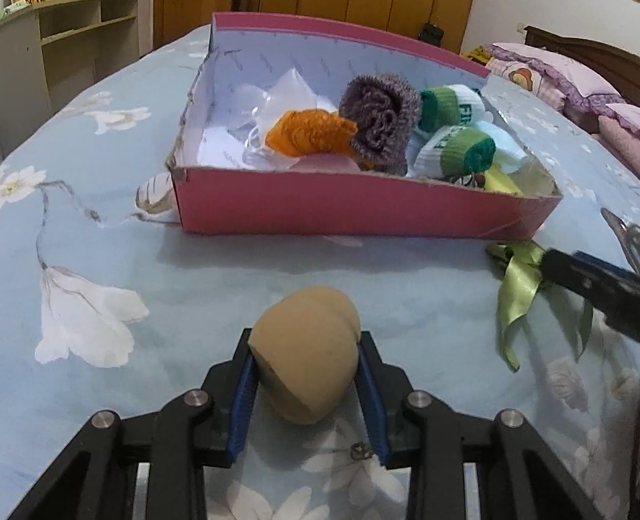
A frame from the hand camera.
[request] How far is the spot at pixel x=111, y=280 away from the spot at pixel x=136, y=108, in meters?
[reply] about 0.210 meters
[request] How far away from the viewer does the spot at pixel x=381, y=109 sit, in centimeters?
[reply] about 17.1 centimeters
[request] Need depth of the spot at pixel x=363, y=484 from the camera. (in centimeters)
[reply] about 10.2 centimeters
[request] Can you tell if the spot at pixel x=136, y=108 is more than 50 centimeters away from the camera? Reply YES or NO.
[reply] NO
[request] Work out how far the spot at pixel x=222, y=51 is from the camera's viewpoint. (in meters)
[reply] about 0.215 meters
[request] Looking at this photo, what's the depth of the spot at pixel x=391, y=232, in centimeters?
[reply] about 19.0 centimeters
